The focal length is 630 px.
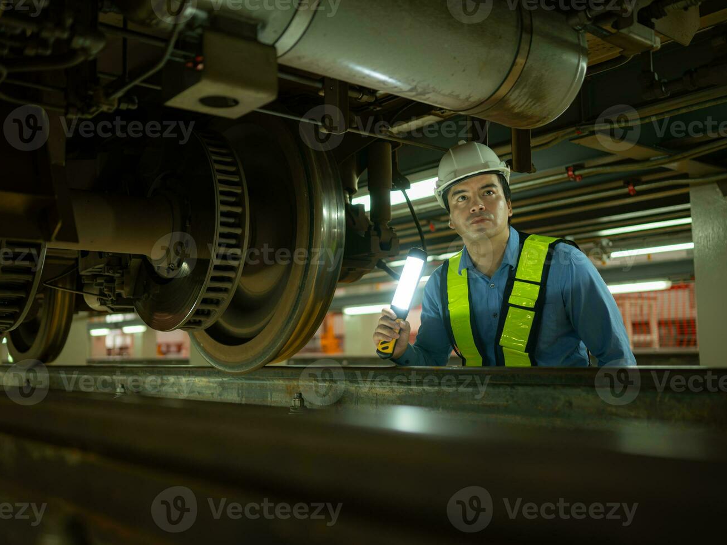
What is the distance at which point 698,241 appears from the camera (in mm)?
4559

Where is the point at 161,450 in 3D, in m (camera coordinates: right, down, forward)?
(-0.54, 0.48, 1.70)

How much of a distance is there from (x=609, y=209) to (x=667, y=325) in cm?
786

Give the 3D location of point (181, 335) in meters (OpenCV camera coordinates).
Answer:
(-6.15, 2.11, 21.36)

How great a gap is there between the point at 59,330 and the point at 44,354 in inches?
9.2

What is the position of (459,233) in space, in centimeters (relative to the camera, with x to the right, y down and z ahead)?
(41, -17, 271)

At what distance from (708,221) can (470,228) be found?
106 inches

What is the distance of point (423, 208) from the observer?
5155mm

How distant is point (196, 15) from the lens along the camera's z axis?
1.08 meters

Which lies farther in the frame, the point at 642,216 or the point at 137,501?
the point at 642,216

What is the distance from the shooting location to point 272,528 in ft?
4.17

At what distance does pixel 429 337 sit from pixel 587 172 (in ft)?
6.25

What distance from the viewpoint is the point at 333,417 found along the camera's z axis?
1.50m

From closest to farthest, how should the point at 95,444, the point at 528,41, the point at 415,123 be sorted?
1. the point at 528,41
2. the point at 95,444
3. the point at 415,123

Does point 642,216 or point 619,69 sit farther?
point 642,216

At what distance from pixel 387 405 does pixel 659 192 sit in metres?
3.84

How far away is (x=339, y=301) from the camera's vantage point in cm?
1150

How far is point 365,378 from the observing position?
1.88 meters

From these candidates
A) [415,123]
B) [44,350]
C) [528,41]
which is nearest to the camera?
[528,41]

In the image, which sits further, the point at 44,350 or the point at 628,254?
the point at 628,254

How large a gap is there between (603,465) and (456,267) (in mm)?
1699

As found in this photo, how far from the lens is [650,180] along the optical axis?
4.46 metres

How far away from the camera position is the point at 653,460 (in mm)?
1075
